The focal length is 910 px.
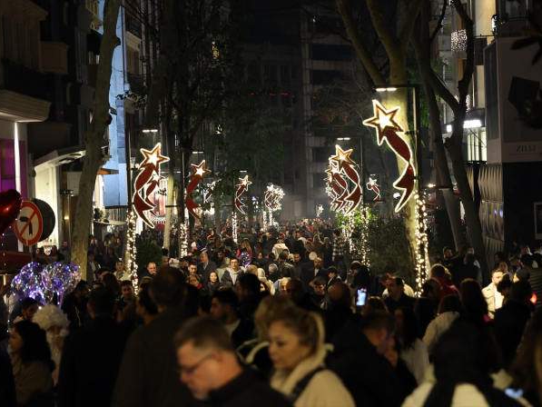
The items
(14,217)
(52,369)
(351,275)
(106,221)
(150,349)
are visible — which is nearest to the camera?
(150,349)

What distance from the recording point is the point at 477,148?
44.1 m

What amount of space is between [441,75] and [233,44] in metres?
22.2

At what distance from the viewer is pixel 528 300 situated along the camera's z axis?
28.4 ft

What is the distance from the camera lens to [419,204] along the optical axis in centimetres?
1724

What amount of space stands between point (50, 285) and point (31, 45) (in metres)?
17.3

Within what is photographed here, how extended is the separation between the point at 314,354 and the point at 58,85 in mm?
26786

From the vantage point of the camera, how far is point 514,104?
26.7 metres

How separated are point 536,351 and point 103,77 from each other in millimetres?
14683

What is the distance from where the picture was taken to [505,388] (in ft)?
16.3

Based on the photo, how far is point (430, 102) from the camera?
24.9m

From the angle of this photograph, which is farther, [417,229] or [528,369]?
[417,229]

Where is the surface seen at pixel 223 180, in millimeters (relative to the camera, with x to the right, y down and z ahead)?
(-1720, -843, 33091)

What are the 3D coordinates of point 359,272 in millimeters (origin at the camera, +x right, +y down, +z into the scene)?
(1557, 1199, 15901)

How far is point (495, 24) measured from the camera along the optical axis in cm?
3090

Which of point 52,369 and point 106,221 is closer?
point 52,369

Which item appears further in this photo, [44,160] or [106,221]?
[106,221]

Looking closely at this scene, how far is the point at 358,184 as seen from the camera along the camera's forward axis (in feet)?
94.9

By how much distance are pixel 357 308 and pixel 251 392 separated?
9.44 m

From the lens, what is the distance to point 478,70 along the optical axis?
4067cm

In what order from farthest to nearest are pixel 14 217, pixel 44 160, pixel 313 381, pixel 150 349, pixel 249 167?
pixel 249 167 → pixel 44 160 → pixel 14 217 → pixel 150 349 → pixel 313 381

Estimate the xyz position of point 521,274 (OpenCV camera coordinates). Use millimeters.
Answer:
(3840, 1092, 13928)

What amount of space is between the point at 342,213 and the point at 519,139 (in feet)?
41.2
